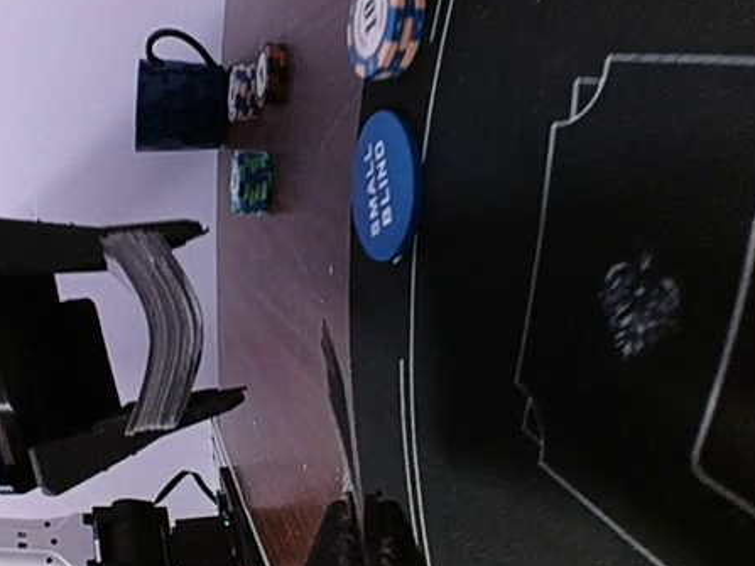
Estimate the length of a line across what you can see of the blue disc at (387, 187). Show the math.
Physical span ≈ 4.8 cm
Edge pixels: (387, 110), (387, 261)
Span in the image = 261 − 110 = 151 px
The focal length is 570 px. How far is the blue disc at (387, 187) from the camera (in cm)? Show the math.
Depth = focal length × physical span / span in the image = 570 × 4.8 / 151 = 18.1 cm
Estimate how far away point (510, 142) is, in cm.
12.7
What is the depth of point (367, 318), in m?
0.206
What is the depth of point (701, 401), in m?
0.077
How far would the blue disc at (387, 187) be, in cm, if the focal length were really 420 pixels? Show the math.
Depth = focal length × physical span / span in the image = 420 × 4.8 / 151 = 13.4 cm
